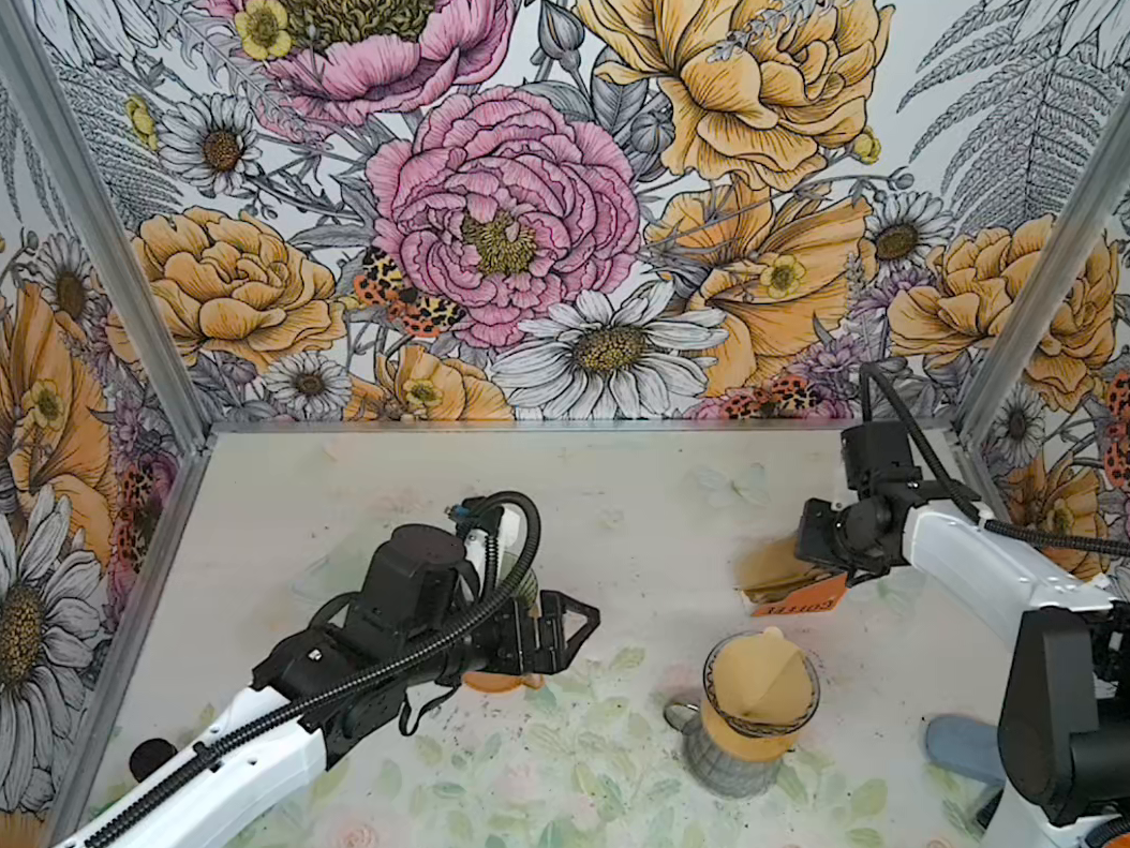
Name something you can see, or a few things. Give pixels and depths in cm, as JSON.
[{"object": "wooden ring holder front", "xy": [733, 742], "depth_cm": 80.9}, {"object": "clear grey glass carafe", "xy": [715, 770], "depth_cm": 85.6}]
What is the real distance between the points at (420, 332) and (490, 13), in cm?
42.9
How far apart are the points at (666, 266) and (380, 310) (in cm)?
39.8
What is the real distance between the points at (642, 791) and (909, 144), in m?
0.81
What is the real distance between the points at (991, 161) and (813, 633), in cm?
60.6
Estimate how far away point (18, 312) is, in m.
0.88
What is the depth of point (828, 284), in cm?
110.2
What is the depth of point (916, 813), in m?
0.87
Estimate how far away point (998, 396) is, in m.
1.21
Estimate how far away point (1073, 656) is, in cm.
50.5
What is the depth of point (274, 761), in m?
0.49
